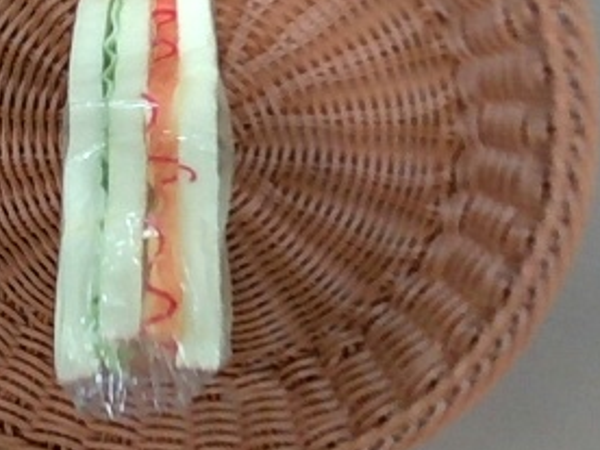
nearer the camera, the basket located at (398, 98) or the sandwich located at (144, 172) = the sandwich
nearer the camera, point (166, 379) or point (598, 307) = point (166, 379)
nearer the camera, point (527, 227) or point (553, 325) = point (527, 227)
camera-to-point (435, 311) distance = 0.342 m
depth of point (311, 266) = 0.355 m
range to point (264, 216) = 0.348 m
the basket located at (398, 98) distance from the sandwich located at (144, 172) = 0.123 m
